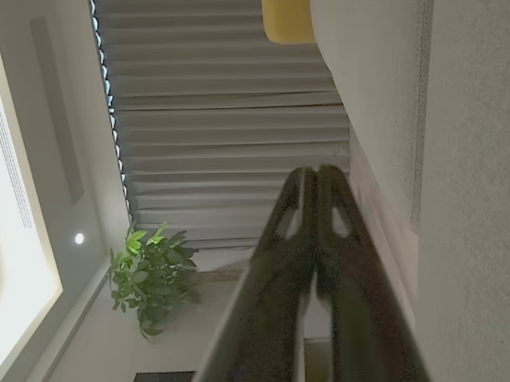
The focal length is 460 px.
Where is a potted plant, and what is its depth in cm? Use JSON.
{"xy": [152, 267], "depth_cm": 334.6}
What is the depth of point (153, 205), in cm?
414.3
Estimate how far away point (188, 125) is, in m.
3.884
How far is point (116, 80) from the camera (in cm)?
374.1
